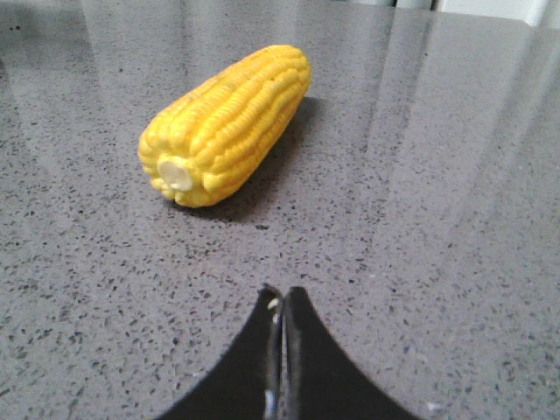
the whole cob seen at column 227, row 122 z-depth:
19.5 cm
pixel column 67, row 35 depth value:
39.9 cm
distance from camera to pixel column 528, row 398:
14.7 cm
